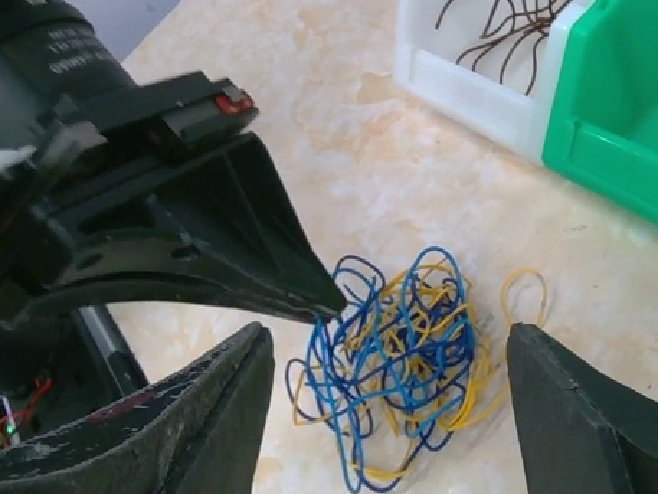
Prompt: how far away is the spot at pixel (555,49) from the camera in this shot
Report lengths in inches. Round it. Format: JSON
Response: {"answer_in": 10}

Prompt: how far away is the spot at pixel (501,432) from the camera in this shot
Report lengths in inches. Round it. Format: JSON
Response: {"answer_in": 11}

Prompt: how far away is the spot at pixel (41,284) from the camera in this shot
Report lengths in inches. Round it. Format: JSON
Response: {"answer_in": 8}

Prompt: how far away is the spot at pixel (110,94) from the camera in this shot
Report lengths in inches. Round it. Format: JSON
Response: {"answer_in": 8}

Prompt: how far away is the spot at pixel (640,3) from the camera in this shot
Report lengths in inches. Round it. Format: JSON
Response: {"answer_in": 10}

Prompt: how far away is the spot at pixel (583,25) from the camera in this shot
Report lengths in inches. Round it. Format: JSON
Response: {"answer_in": 10}

